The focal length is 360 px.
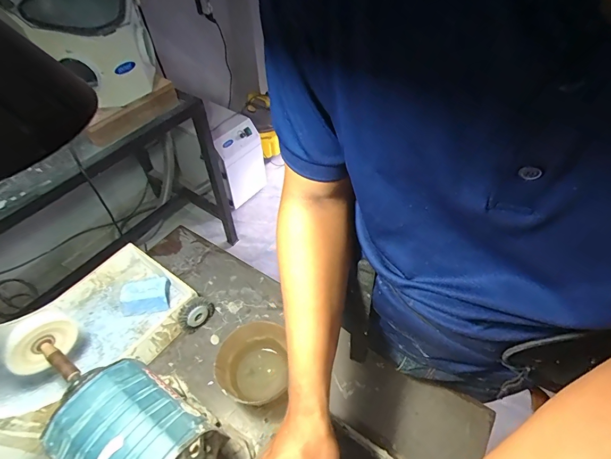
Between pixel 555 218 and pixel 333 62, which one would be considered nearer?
pixel 555 218

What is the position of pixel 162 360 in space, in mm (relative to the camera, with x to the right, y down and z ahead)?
(-243, 223, 609)

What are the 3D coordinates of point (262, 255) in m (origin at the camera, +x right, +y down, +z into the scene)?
(-0.196, 0.121, 1.641)

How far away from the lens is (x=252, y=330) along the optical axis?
0.573 m

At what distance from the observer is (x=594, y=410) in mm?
302

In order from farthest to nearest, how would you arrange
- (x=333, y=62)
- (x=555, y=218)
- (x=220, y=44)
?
(x=220, y=44)
(x=333, y=62)
(x=555, y=218)

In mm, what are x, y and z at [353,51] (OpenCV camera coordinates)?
(35, -127, 254)

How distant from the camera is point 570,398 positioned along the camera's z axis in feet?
1.061

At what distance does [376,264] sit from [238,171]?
1.414 metres

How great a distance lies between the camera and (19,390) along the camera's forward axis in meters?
0.547

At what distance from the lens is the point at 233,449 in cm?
50.9

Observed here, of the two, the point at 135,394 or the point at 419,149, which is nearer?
the point at 419,149

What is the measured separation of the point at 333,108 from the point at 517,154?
14.5cm

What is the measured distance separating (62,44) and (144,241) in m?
0.961

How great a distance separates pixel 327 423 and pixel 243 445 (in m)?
0.204

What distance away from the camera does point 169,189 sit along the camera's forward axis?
170.2 cm

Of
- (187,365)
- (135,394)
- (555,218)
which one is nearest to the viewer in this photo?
(555,218)

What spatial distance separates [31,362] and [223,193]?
3.700ft

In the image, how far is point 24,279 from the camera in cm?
147.1

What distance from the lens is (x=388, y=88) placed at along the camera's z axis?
0.250 meters

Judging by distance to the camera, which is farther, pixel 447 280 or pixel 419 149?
pixel 447 280

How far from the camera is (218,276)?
721mm

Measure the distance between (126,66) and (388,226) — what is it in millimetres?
953
